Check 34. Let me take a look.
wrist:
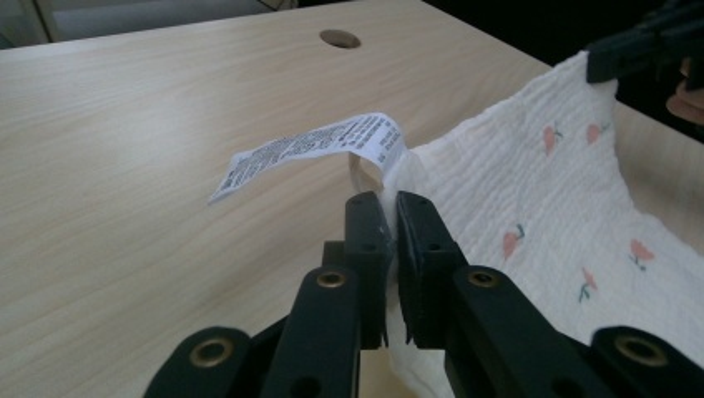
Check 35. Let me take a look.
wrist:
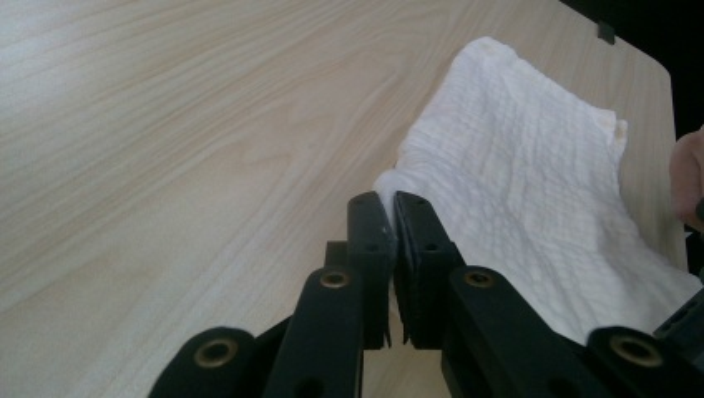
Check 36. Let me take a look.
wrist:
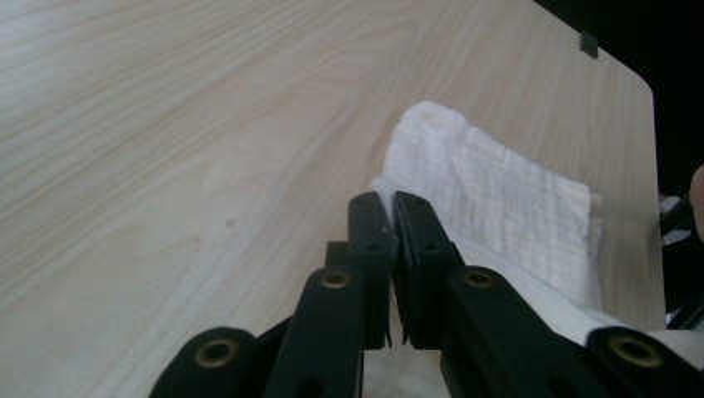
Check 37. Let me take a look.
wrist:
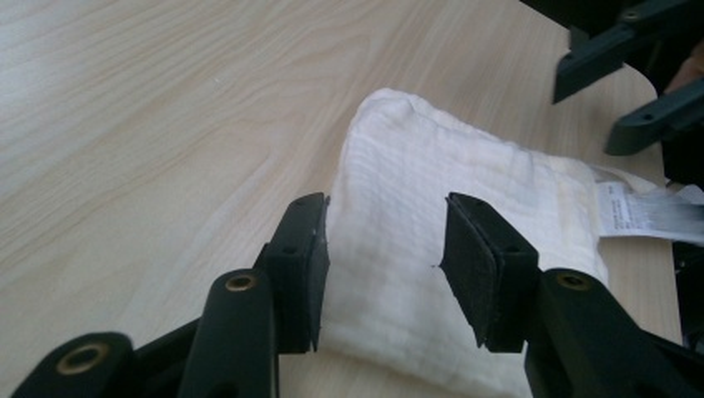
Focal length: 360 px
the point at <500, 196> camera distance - 18.7cm.
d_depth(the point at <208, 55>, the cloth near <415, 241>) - 4.3cm.
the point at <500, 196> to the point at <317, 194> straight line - 12.4cm.
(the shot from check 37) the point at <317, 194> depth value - 9.8cm.
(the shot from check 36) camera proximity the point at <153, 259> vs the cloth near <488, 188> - The point at <153, 259>.
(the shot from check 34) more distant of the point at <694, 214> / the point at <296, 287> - The point at <694, 214>.
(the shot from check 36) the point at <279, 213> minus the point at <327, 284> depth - 9.4cm.
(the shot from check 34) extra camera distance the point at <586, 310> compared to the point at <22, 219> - 3.1cm.
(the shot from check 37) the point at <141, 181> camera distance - 14.8cm.
